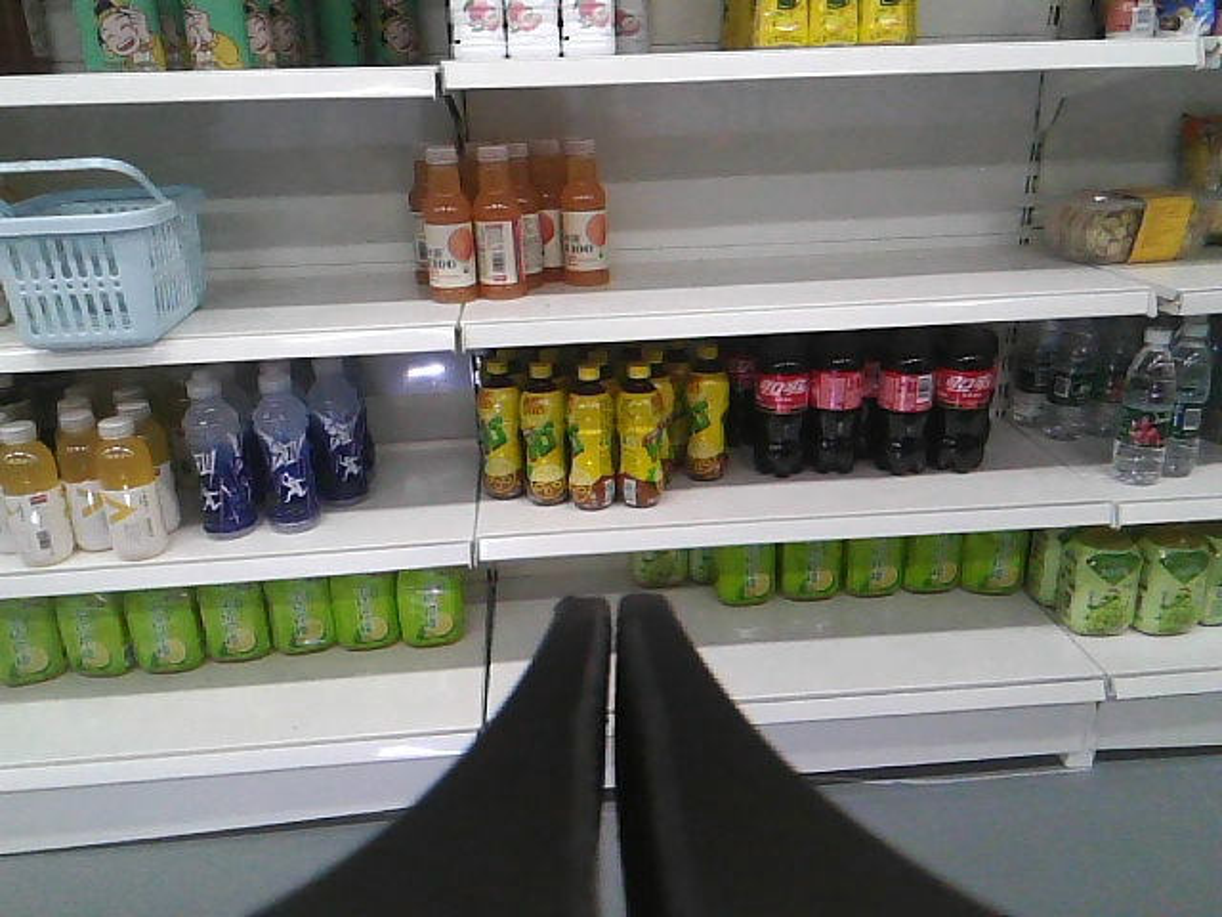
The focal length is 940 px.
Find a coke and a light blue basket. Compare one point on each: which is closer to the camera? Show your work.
Coke: pixel (965, 377), depth ≈ 134.5 cm
Light blue basket: pixel (100, 266), depth ≈ 104.9 cm
Compare the depths: 104.9 < 134.5
Closer to the camera: light blue basket
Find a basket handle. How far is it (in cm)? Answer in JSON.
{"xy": [90, 163], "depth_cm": 101.7}
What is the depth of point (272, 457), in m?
1.26
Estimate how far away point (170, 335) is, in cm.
113.1
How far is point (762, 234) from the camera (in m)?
1.49
